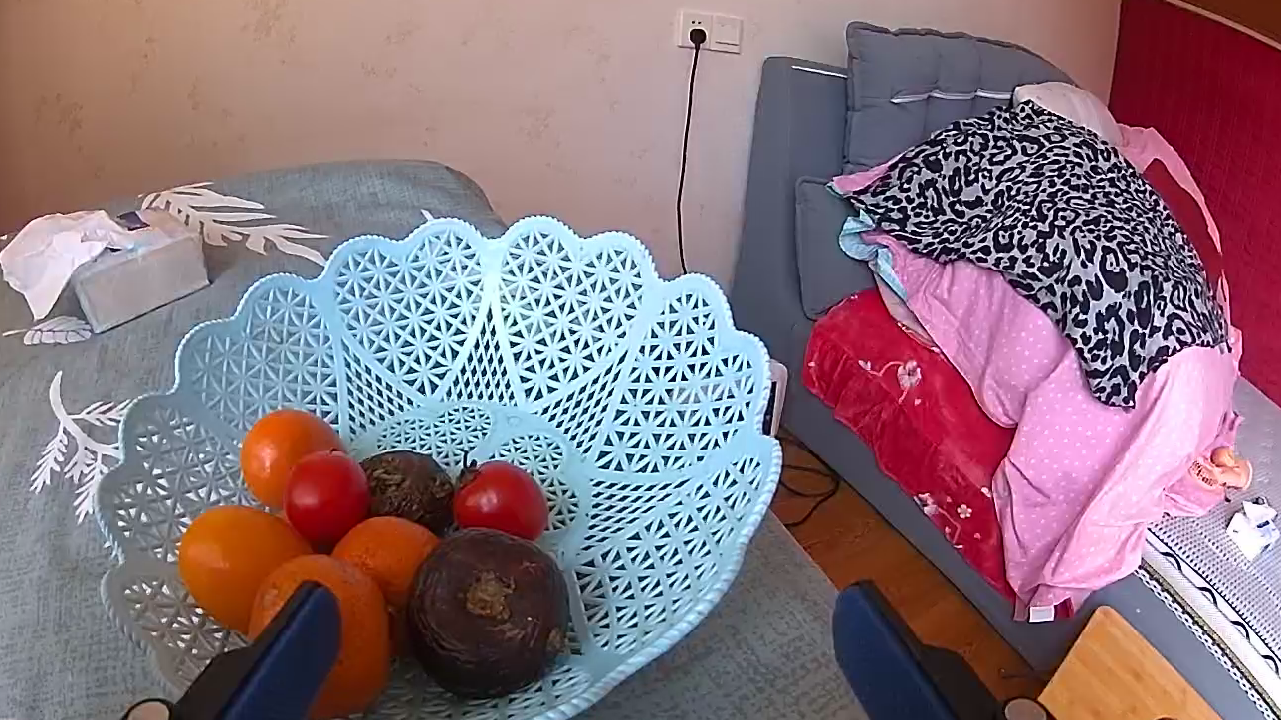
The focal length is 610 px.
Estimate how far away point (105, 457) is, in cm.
22.4
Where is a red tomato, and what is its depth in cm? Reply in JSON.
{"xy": [497, 494], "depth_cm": 18.1}
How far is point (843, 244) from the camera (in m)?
1.250
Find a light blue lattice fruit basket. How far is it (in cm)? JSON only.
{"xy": [540, 346], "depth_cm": 25.5}
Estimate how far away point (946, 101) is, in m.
1.200
